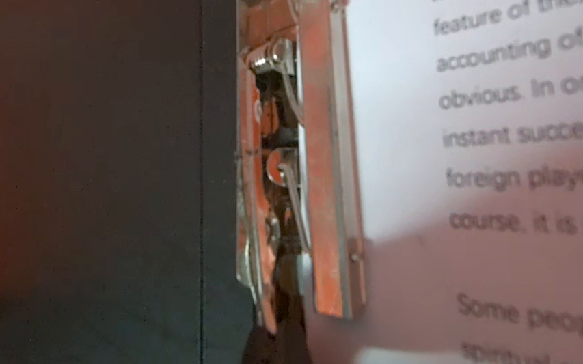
Question: Give me the depth of point column 479, row 203.
[A] 0.081 m
[B] 0.048 m
Answer: A

Question: does the metal clip at column 303, row 129 sit further than 0.23 m away from the lens
[A] No
[B] Yes
Answer: A

Question: Which would the camera see as farther away: point column 3, row 128 or point column 528, row 210?
[A] point column 3, row 128
[B] point column 528, row 210
Answer: A

Question: Point column 510, row 130: less than 0.1 m from camera?
[A] No
[B] Yes
Answer: B

Question: Which of these is closer to the viewer: point column 228, row 66 or point column 412, row 255?
[A] point column 412, row 255
[B] point column 228, row 66
Answer: A

Question: How far is point column 42, row 42 from where the picture was taken?
[A] 0.884 m
[B] 1.822 m
[C] 0.429 m
[D] 0.208 m
Answer: D

